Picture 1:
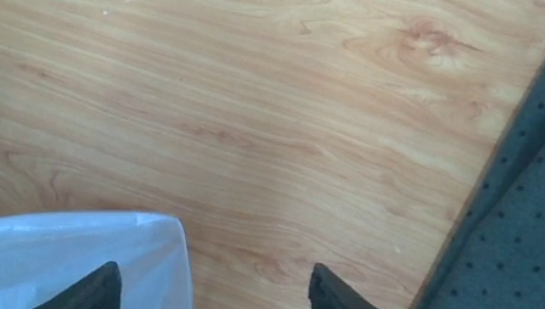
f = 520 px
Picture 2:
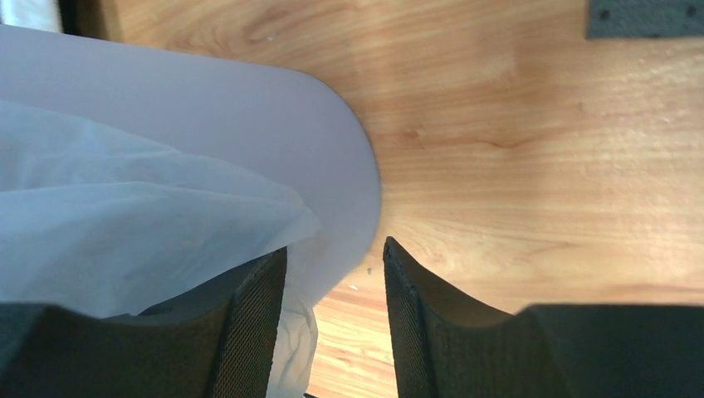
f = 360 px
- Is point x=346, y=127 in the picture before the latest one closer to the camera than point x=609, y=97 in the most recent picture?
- No
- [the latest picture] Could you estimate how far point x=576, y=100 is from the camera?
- 18.7cm
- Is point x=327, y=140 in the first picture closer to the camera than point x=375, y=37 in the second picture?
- No
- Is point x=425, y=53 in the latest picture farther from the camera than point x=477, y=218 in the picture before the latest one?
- No
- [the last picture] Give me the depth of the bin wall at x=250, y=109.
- 17.5cm
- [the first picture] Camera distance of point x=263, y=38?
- 39.1cm
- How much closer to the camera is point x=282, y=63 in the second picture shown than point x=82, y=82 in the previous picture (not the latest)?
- 10.3cm
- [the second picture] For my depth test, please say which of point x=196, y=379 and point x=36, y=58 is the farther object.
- Point x=36, y=58
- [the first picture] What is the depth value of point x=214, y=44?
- 39.1cm
